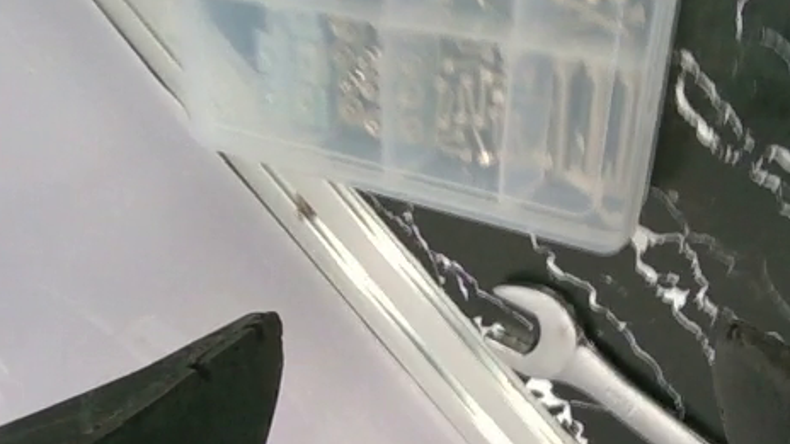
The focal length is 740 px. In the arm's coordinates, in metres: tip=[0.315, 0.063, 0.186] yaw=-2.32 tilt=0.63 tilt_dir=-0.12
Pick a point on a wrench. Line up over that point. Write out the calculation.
Wrench: at (562, 359)
Going straight down, the gripper lands at: (660, 151)
Error right in the image ≈ -0.037 m
Error up in the image ≈ -0.101 m
Image right, in the arm's axes = (cos(yaw), sin(yaw)) = (cos(-2.32), sin(-2.32)) = (-0.681, -0.732)
Image up, in the arm's axes = (-sin(yaw), cos(yaw)) = (0.732, -0.681)
Move = error right × image right + error up × image up = -0.037 × (-0.681, -0.732) + (-0.101) × (0.732, -0.681) = (-0.049, 0.096) m
Goal = tip + move = (0.315, 0.063) + (-0.049, 0.096) = (0.266, 0.159) m
Distance to move = √((-0.049)² + 0.096²) = 0.108 m
Lined up already (within 0.02 m)? 0.108 ≥ 0.02, so no
